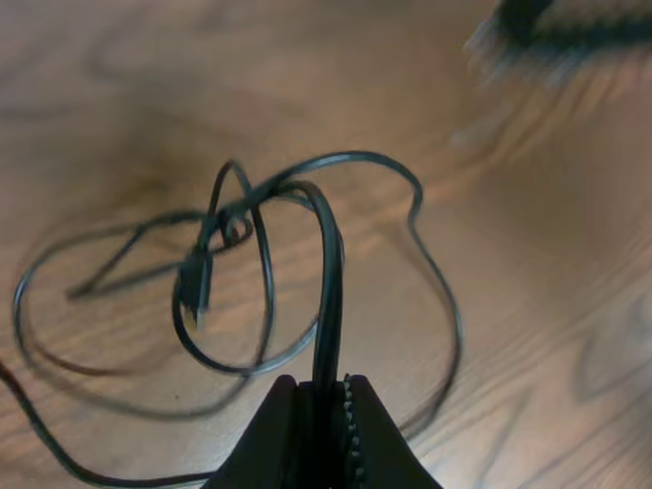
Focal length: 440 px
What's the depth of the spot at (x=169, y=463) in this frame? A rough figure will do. About 313 millimetres.
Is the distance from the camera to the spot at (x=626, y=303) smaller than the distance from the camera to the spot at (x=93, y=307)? No.
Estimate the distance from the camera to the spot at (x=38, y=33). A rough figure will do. About 359 millimetres.
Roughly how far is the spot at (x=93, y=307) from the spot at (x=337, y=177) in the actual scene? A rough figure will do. About 221 millimetres.
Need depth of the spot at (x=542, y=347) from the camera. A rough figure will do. About 398 millimetres.
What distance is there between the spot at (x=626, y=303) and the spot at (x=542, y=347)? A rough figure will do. About 108 millimetres.
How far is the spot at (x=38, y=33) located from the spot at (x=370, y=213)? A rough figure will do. About 315 millimetres.
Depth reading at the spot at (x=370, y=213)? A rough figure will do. About 389 millimetres.
